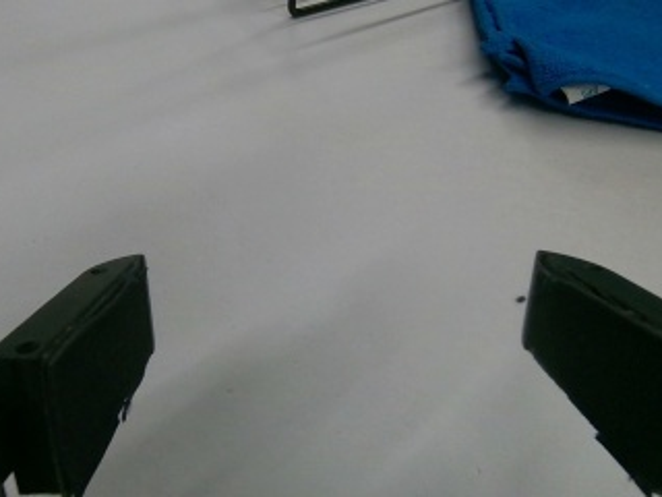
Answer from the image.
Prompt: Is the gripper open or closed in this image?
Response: The gripper is open.

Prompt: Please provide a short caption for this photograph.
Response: Gripper's view of a pale surface

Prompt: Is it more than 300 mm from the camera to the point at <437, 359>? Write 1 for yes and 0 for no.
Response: 0

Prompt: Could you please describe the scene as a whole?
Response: The photograph looks down on a plain, pale surface, with two dark gripper fingers visible at the lower left and lower right. A blue cloth with a small white tag lies in the upper right corner, and part of a thin black frame appears at the top edge. Faint shadows fall across the otherwise mostly bare surface.

